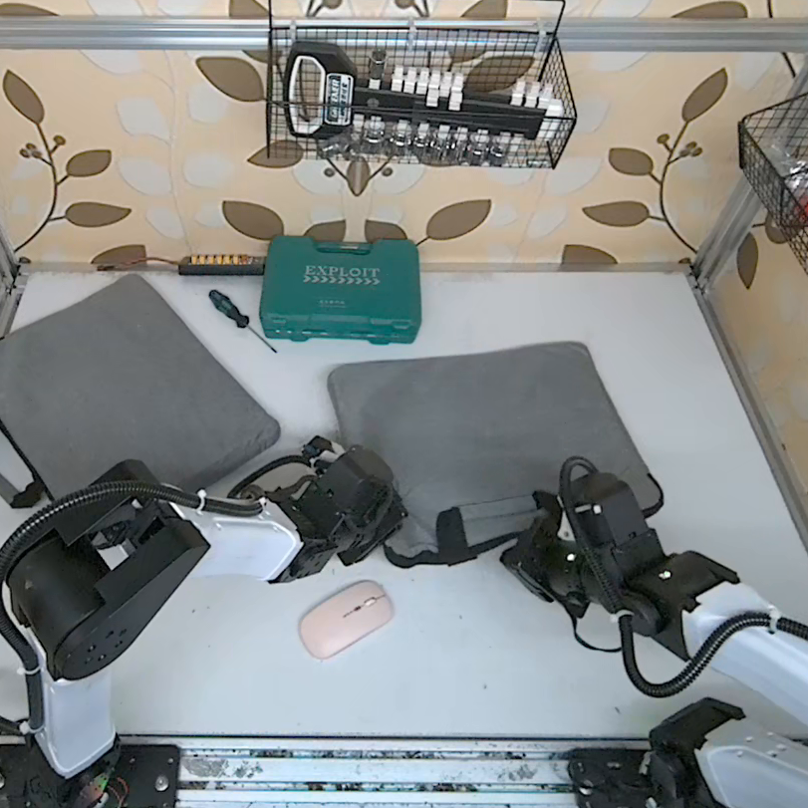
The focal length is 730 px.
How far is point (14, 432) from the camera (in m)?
0.986
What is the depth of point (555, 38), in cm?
91.9
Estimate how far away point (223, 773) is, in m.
0.764
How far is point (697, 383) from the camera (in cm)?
108.5
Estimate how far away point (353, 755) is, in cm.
78.5
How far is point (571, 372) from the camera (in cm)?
108.2
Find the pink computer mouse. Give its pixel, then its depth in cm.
(345, 613), 85.2 cm
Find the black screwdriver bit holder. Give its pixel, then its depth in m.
(192, 262), 1.224 m
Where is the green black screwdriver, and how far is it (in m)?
(217, 297), 1.175 m
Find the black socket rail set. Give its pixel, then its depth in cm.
(320, 88), 86.0 cm
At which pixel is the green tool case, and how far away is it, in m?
(317, 290), 1.152 m
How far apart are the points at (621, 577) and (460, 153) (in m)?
0.517
